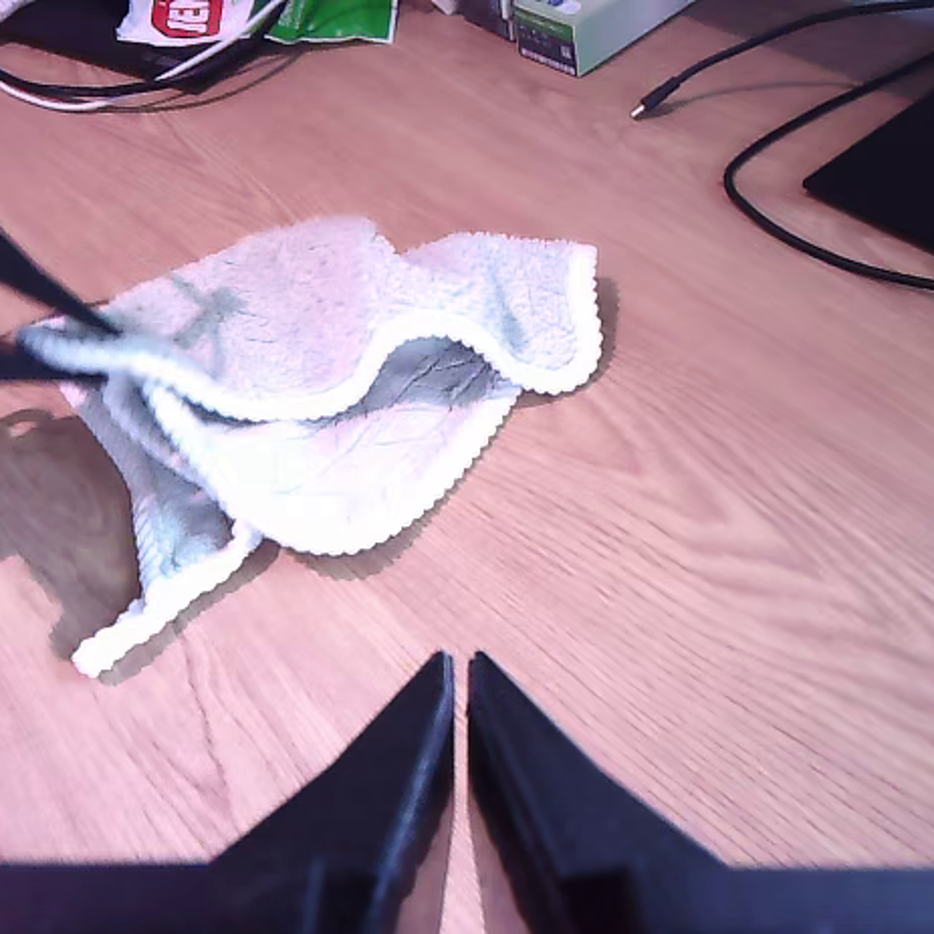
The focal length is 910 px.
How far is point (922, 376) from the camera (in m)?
0.339
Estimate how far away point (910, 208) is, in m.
0.387
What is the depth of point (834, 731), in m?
0.264
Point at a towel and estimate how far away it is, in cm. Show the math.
Pixel: (307, 382)
Edge pixels: (124, 476), (594, 282)
Size in the image = sqrt((594 - 124)**2 + (476 - 282)**2) = 508 px
Physical size ~ 20.6 cm
Distance = focal length * physical size / size in the image = 910 * 20.6 / 508 = 36.9 cm
